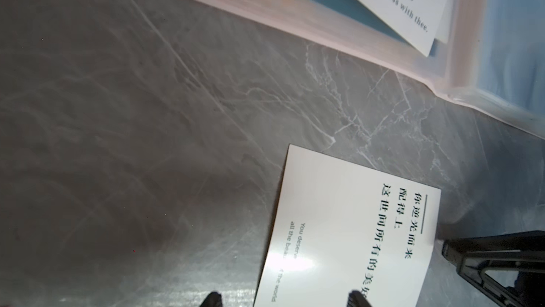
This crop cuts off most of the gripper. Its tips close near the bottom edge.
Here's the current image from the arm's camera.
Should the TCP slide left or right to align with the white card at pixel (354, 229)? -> right
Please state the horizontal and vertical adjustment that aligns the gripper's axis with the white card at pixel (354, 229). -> 4.5 cm to the right, 2.2 cm down
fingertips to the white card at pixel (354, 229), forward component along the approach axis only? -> 6.6 cm
